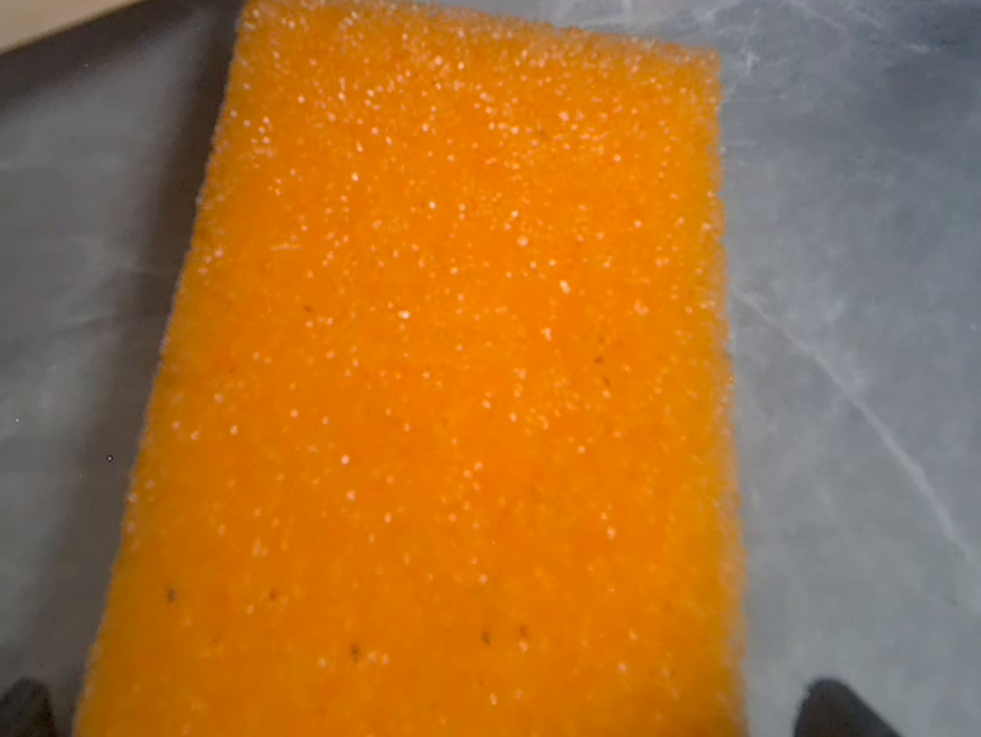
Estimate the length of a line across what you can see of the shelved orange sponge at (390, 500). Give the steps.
Physical size ≈ 6.7 cm
Opposite edges: (131, 500), (734, 500)
Apparent size = 734 − 131 = 603 px
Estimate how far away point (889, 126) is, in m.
0.148
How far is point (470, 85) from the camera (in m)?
0.118
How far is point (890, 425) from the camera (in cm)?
12.6
